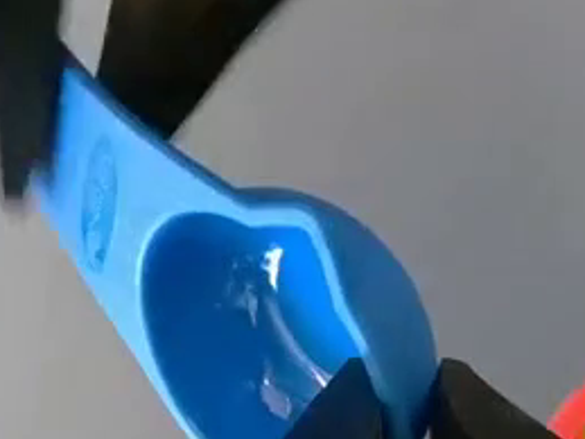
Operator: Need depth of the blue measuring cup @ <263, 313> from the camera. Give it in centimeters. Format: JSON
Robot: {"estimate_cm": 12.5}
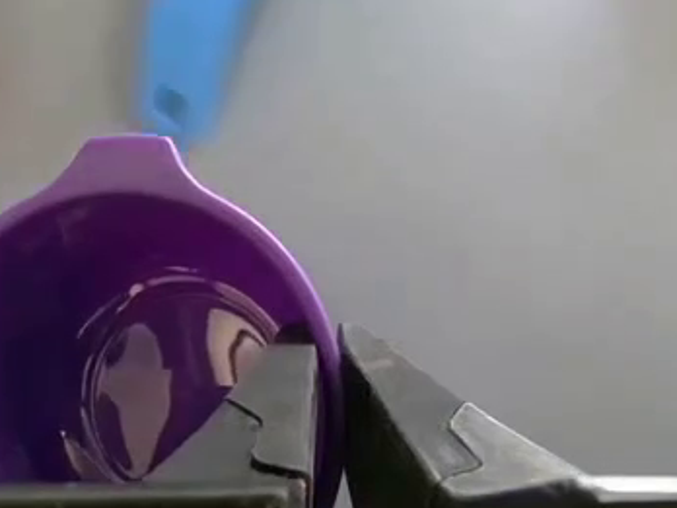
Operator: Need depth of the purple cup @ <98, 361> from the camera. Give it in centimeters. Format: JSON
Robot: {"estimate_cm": 13.0}
